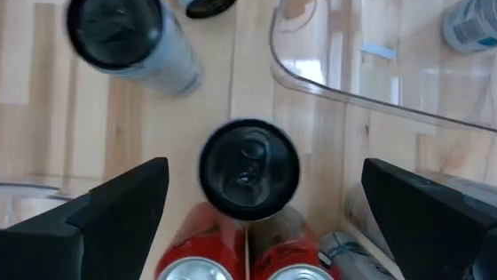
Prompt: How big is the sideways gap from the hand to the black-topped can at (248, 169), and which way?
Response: left by 0.006 m

